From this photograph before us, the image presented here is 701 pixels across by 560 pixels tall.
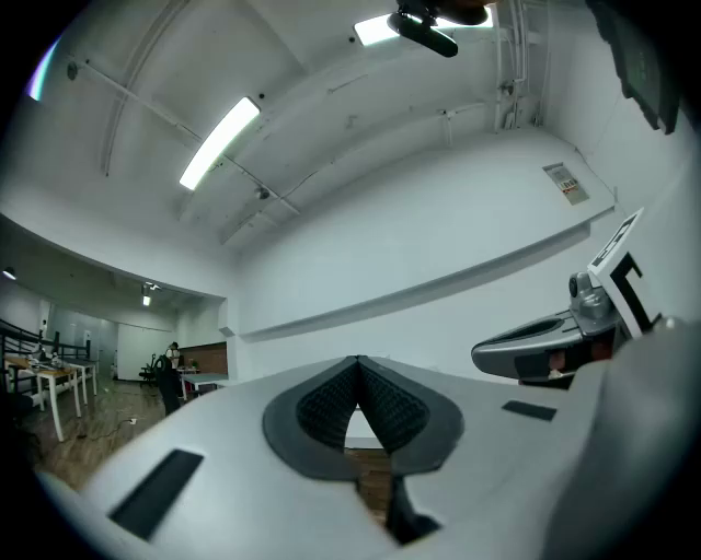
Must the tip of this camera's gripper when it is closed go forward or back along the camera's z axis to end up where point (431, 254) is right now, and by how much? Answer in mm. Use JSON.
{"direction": "forward", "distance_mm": 1270}

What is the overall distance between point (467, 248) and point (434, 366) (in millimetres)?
1066

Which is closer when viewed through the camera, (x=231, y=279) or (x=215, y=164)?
(x=215, y=164)

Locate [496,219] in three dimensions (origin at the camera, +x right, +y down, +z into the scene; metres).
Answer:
(1.314, -0.537, 1.175)

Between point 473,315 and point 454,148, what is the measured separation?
194.5cm

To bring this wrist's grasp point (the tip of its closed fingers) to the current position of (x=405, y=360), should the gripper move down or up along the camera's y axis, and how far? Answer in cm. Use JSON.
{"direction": "down", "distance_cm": 69.8}

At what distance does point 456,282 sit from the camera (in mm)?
1348

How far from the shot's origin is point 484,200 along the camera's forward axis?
125.6 cm

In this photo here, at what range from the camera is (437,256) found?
135.0cm

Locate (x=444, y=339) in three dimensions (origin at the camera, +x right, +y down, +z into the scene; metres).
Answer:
(0.793, 0.536, 1.275)

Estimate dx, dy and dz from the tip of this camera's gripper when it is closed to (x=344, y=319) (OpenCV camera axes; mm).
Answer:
(-94, 397, 1619)

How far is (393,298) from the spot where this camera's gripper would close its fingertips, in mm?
1514

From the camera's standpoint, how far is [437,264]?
1.33 m

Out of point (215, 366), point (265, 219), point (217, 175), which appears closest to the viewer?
point (217, 175)

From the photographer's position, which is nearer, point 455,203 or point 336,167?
point 455,203

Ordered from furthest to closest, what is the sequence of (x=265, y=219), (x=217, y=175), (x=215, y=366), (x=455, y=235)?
(x=215, y=366) → (x=265, y=219) → (x=217, y=175) → (x=455, y=235)

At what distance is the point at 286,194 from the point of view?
1910 mm

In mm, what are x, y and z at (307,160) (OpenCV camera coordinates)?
(-567, -1481, 1773)

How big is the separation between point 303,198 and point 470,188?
2.04 metres

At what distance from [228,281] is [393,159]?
317.3cm

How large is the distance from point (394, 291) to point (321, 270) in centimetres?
86.2

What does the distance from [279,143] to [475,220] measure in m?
2.23

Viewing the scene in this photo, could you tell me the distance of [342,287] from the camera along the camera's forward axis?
168.1 centimetres

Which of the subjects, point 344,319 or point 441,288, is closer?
point 441,288

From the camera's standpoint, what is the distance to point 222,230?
2460mm

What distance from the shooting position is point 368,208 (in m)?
1.80

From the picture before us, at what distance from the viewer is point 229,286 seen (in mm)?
2463
